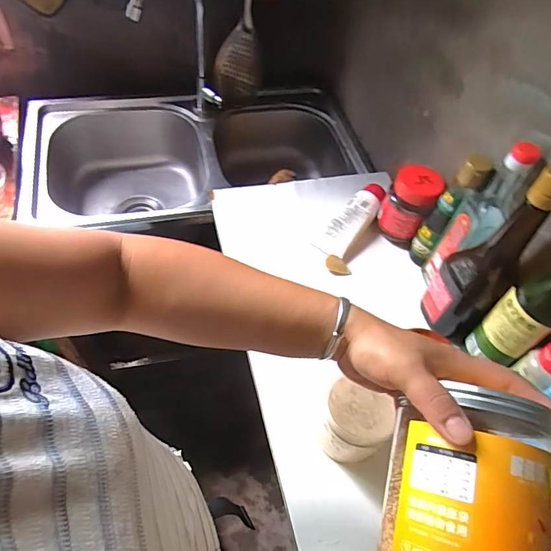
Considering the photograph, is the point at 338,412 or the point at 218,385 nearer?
the point at 338,412

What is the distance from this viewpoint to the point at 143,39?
93.6cm

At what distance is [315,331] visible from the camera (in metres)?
0.306

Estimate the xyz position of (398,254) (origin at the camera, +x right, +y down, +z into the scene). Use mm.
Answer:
(214, -34, 738)

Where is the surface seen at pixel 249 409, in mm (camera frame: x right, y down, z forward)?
(-82, 415, 1245)

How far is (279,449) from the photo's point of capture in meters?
0.490

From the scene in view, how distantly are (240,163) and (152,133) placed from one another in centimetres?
22.9

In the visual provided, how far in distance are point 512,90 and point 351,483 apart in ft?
1.707

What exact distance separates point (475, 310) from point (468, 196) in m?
0.160

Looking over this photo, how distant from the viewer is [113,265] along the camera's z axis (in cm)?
30.0

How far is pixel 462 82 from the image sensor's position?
0.638m

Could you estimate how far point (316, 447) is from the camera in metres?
0.498

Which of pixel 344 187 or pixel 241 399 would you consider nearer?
pixel 344 187

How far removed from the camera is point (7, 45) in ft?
2.921

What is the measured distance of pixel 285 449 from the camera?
49.1 cm

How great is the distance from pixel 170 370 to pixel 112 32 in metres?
0.860

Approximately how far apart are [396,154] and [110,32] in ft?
2.177

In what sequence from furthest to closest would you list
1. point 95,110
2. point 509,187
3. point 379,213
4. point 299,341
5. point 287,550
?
point 287,550 → point 95,110 → point 379,213 → point 509,187 → point 299,341

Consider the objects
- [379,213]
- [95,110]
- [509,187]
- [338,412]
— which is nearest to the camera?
[338,412]

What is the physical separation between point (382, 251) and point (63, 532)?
646 mm

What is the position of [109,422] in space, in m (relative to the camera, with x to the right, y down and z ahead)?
(-0.091, 0.081, 0.218)

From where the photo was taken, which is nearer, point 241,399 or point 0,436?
point 0,436

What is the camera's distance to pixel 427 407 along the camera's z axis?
248 mm
